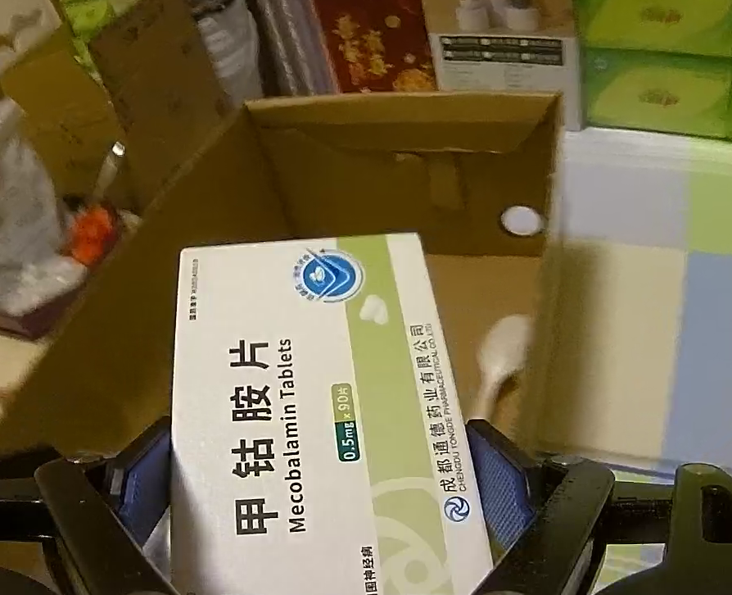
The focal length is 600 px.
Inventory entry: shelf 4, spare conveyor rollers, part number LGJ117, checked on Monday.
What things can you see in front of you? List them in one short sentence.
I can see a white medicine box, an open cardboard box, a white plastic spoon, a checked surface and some green boxes in the background.
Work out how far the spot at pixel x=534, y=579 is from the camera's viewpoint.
approximately 6.4cm
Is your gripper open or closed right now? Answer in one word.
Open
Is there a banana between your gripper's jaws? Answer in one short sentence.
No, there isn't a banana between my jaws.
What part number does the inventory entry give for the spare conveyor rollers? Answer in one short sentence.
The part number for the spare conveyor rollers is LGJ117.
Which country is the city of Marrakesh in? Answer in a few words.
It's in Morocco.
